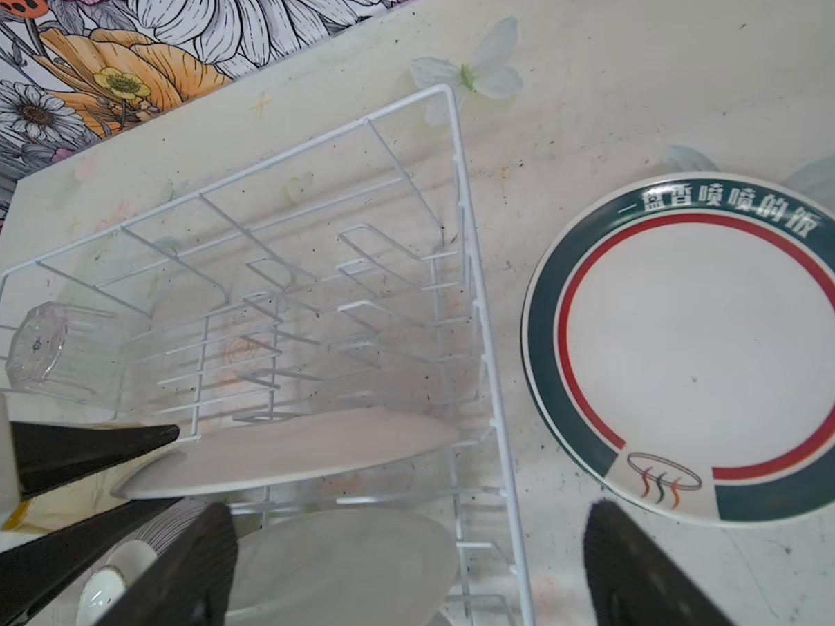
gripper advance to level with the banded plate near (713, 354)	14.3 cm.
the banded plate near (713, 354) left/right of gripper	Right.
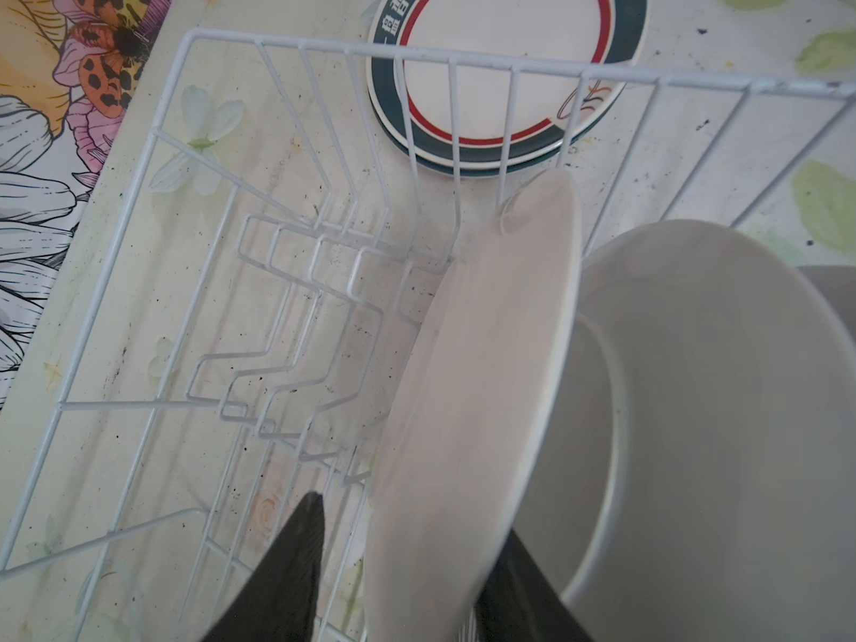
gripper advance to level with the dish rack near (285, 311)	19.5 cm.
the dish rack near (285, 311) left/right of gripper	Left.
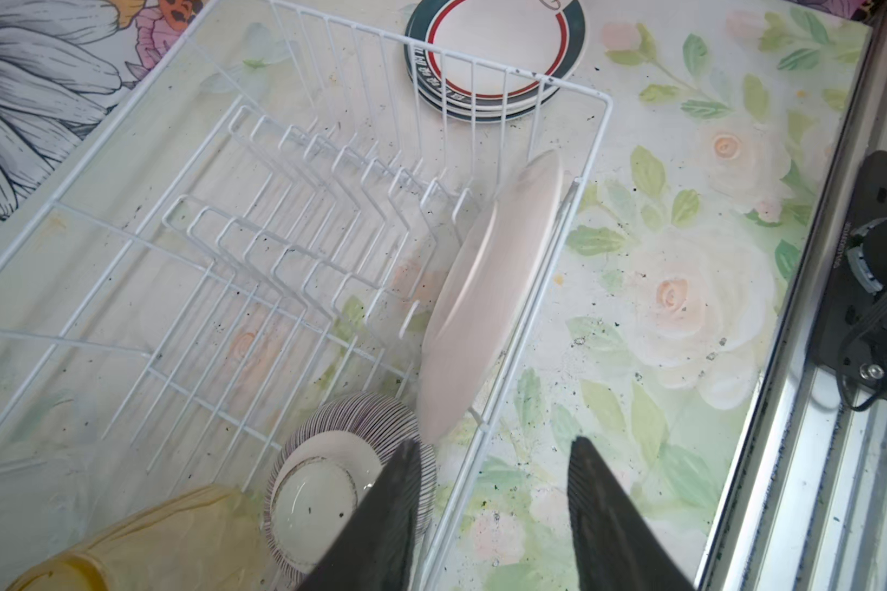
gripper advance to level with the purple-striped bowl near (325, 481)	7.1 cm.
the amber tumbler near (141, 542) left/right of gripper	Left.
